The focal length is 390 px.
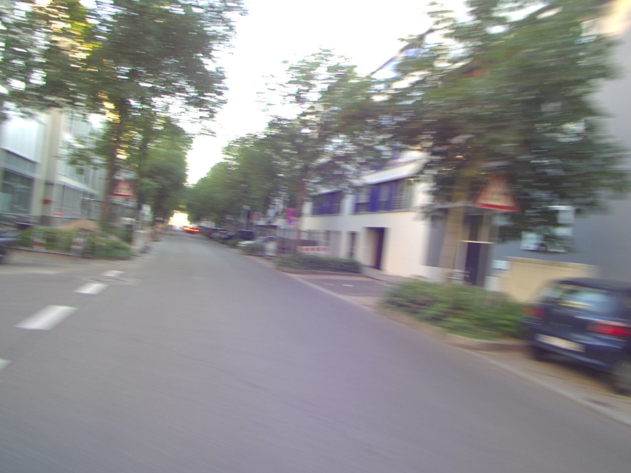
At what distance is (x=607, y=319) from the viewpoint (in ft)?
17.5

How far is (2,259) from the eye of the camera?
33.2ft

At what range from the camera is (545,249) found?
940 cm

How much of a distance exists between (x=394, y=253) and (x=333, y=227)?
31.8 ft

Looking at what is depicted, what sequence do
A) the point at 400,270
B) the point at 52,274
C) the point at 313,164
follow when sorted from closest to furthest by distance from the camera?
the point at 52,274
the point at 313,164
the point at 400,270

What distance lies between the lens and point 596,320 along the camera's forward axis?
5.43 meters

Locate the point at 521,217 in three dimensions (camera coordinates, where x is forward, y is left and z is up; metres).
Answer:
(8.60, -4.61, 0.40)

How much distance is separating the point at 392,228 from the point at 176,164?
26.0 metres

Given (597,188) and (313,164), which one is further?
(313,164)

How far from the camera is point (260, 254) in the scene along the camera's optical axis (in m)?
29.8

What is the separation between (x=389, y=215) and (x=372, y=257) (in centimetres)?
421

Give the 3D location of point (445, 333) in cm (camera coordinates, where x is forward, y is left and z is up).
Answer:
(751, -256, -183)

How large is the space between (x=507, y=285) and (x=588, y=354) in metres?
5.06

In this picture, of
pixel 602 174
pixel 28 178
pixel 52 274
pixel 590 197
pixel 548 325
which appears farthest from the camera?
pixel 28 178

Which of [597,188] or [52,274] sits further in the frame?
[52,274]

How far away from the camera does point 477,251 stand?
61.1ft

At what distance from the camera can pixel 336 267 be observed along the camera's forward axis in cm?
2029

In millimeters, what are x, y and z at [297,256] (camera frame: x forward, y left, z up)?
(20157, 894, -1003)

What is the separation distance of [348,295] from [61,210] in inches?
1141

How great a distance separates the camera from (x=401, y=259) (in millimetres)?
21213

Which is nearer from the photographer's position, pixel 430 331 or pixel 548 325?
pixel 548 325

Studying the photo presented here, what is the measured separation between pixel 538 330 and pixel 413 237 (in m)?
14.4

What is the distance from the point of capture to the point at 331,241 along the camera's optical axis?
3103 centimetres
